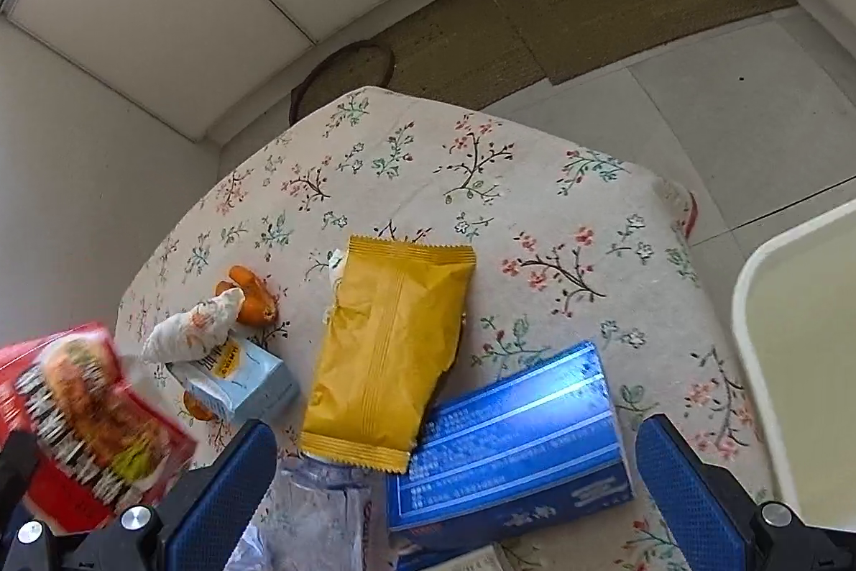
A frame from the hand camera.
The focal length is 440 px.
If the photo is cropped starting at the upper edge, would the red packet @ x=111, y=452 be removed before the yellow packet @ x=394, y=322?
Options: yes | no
no
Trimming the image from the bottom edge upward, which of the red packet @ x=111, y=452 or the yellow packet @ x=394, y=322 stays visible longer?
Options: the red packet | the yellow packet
the yellow packet
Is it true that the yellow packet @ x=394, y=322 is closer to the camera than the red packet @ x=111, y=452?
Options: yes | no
no
